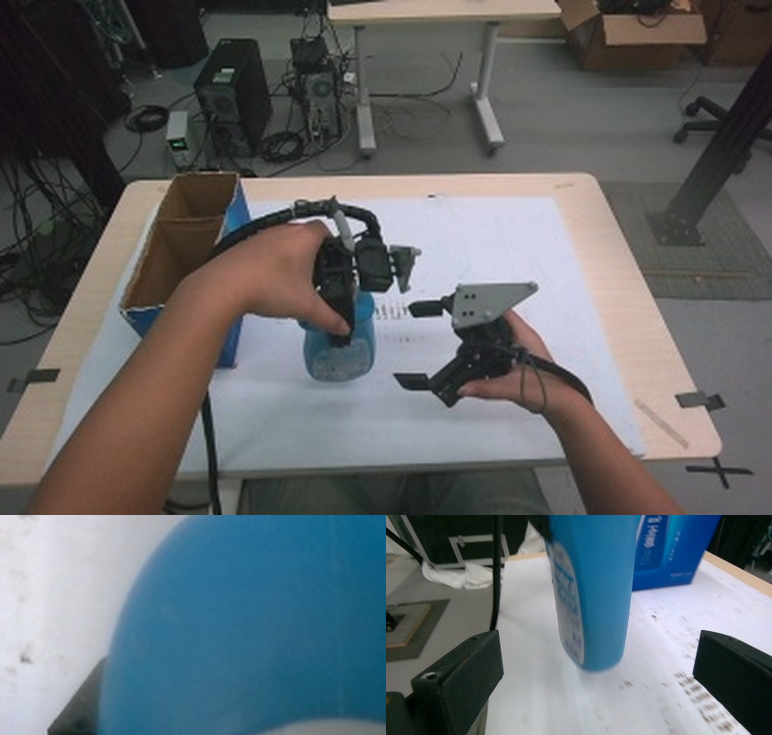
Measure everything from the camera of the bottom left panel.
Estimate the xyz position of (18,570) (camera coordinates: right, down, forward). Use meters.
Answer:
(-0.103, -0.032, 0.290)

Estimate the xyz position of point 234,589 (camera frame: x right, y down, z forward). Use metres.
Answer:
(0.007, -0.006, 0.081)

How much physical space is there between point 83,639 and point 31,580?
4.5cm

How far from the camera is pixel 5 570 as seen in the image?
0.29 meters

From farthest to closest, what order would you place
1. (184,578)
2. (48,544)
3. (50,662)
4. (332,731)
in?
(50,662) → (48,544) → (184,578) → (332,731)

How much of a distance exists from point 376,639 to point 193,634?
31 mm

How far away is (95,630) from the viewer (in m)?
0.29

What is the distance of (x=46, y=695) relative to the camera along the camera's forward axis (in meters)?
0.31

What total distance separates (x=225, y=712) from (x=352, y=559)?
1.36 inches

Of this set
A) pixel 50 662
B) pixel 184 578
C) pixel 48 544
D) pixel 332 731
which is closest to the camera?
pixel 332 731

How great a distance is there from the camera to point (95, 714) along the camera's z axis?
0.319 feet

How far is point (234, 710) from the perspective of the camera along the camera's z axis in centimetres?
7.5

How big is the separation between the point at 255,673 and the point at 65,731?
4.3 centimetres

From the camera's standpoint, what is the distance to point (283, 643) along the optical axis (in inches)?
3.00

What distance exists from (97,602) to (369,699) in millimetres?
232

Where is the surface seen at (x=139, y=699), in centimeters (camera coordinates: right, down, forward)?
(-1.0, 1.3, 8.4)

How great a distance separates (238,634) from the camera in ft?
0.26

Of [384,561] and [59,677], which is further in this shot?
[59,677]

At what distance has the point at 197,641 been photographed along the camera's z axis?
81 millimetres

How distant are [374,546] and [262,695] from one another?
3.4 cm

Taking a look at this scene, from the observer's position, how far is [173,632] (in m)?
0.08

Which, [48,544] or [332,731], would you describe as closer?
[332,731]

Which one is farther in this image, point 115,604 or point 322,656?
point 115,604
